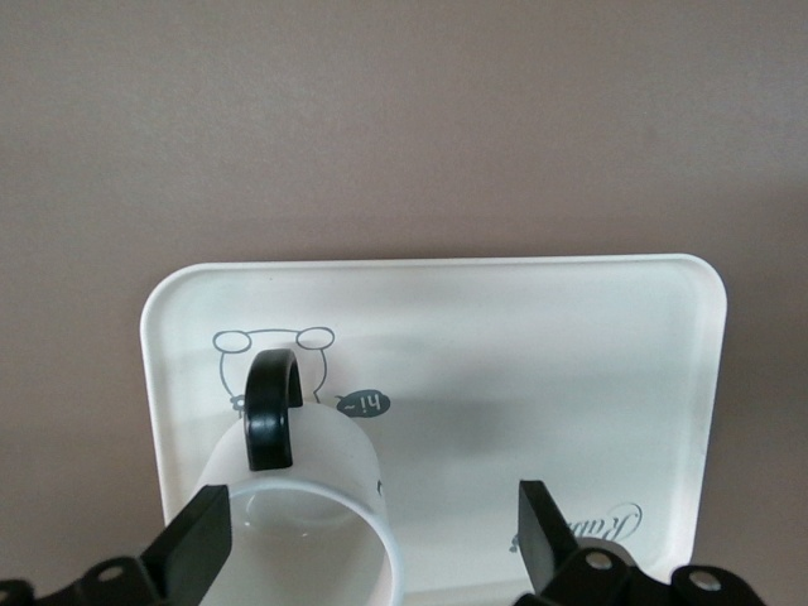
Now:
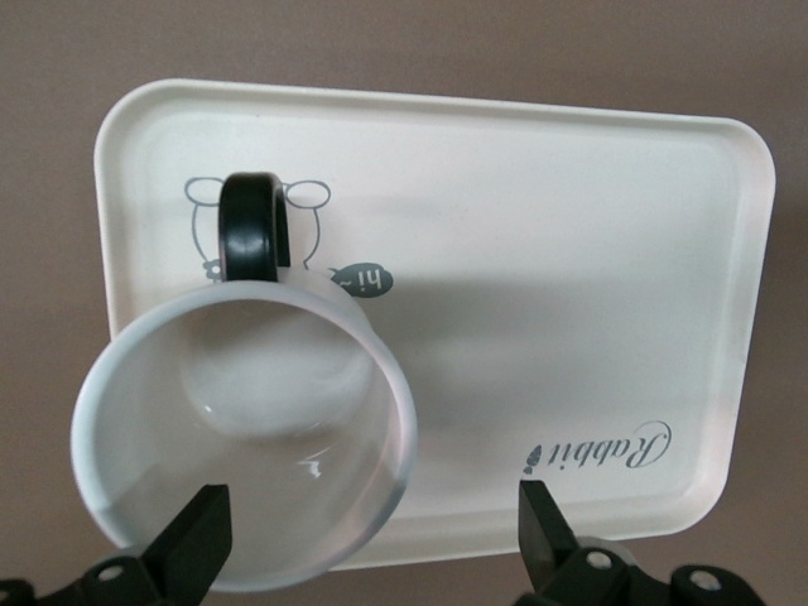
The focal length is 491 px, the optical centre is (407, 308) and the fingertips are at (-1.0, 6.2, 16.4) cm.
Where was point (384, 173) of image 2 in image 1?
[379, 317]
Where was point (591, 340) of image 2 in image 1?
[566, 439]
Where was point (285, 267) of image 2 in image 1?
[298, 407]
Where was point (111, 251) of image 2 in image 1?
[156, 398]
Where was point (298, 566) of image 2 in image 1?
out of view
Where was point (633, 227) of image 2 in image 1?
[601, 346]
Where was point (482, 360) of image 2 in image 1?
[471, 461]
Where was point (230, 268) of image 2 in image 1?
[255, 447]
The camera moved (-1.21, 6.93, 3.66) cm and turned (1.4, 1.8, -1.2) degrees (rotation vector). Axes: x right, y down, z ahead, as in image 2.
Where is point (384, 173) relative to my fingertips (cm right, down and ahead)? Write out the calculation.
Same point in image 1: (379, 317)
Lens distortion: small
With the camera's turn undone = (379, 317) rotated by (-1.4, -1.8, 1.2) degrees = (363, 328)
Shift in y = 328 - 173 = 155 px
Pixels from centre = 328 - 308 = 20 px
Depth = (focal length × move down - pixels from centre × move ahead) / shift = (491 × 6.93 - 20 × 3.66) / 155 = (3402.63 - 73.2) / 155 = 3329.43 / 155 = 21.5 cm
Right of the camera = (x - centre x) × depth / focal length = (384 - 407) × 21.5 / 491 = -1.0 cm
Down from the camera = (y - centre y) × depth / focal length = (173 - 308) × 21.5 / 491 = -5.9 cm
From the fingertips = (right, down, depth) - fingertips = (-1.0, -5.9, 21.5) - (-1.0, 6.2, 16.4) = (0.0, -12.1, 5.1) cm
Would closing now pinch that exact spot? no
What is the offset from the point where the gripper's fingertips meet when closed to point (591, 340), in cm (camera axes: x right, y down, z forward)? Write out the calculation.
Same point in image 1: (566, 439)
Lens distortion: small
With the camera's turn undone = (566, 439) rotated by (-1.4, -1.8, 1.2) degrees = (547, 454)
Shift in y = 454 - 340 = 114 px
Pixels from centre = 454 - 308 = 146 px
Depth = (focal length × move down - pixels from centre × move ahead) / shift = (491 × 6.93 - 146 × 3.66) / 114 = (3402.63 - 534.36) / 114 = 2868.27 / 114 = 25.2 cm
Right of the camera = (x - centre x) × depth / focal length = (591 - 407) × 25.2 / 491 = 9.4 cm
Down from the camera = (y - centre y) × depth / focal length = (340 - 308) × 25.2 / 491 = 1.6 cm
From the fingertips = (right, down, depth) - fingertips = (9.4, 1.6, 25.2) - (-1.0, 6.2, 16.4) = (10.4, -4.6, 8.8) cm
Would closing now pinch that exact spot? no
